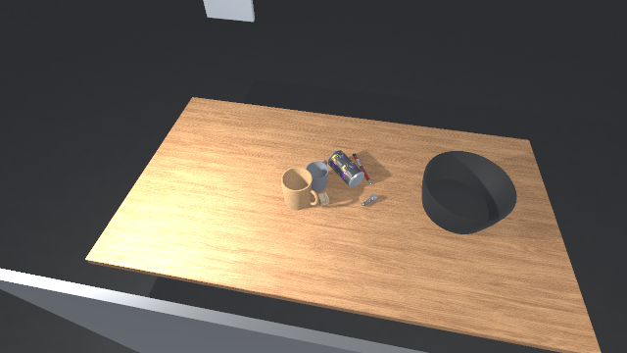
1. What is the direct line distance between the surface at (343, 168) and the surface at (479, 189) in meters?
0.45 m
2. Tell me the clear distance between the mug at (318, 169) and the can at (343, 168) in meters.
0.01 m
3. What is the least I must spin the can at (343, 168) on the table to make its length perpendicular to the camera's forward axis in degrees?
55 degrees
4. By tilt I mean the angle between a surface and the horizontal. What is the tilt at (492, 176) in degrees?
79 degrees
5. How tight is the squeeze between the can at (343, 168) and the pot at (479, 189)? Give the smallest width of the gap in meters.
0.18 m
